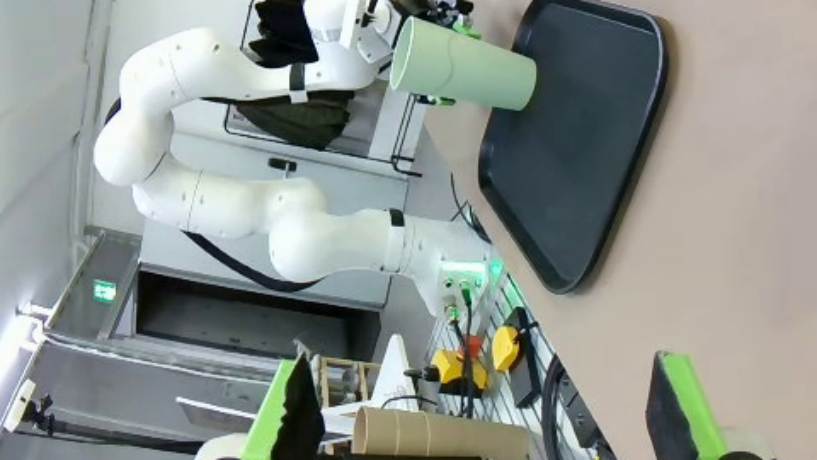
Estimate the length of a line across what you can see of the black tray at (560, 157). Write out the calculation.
Physical size ≈ 26.6 cm
Edges: (527, 260), (609, 5)
Size in pixels = √((609 − 527)² + (260 − 5)²) = 268 px
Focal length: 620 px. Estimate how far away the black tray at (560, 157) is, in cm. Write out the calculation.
Distance = focal length × physical size ÷ size in pixels = 620 × 26.6 ÷ 268 = 61.5 cm
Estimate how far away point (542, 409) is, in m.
0.826
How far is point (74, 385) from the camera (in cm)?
301.8
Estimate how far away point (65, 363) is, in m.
3.099
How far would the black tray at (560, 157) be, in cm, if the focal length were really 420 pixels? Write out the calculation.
Distance = focal length × physical size ÷ size in pixels = 420 × 26.6 ÷ 268 = 41.7 cm
